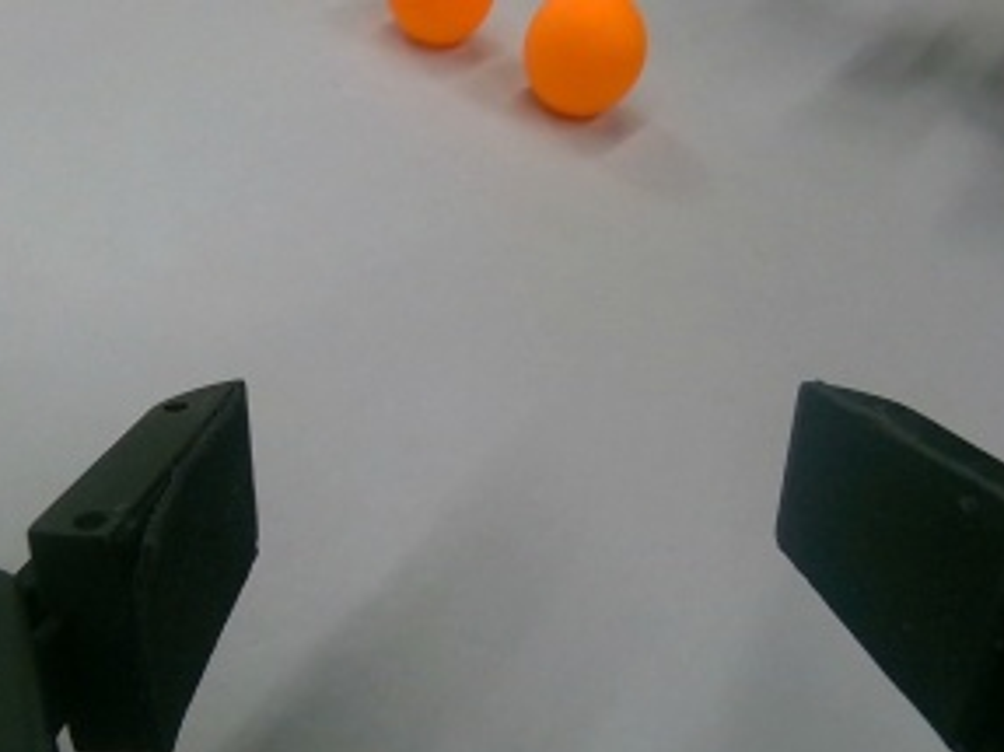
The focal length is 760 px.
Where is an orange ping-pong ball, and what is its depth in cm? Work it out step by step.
Pixel: (596, 50)
Edge pixels: (526, 59), (645, 59)
Size in pixels = 645 - 526 = 119 px
Real size ~ 3.8 cm
Distance = focal length * real size / size in pixels = 760 * 3.8 / 119 = 24.3 cm
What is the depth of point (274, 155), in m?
0.225
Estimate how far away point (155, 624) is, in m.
0.069
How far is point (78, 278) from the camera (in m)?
0.185
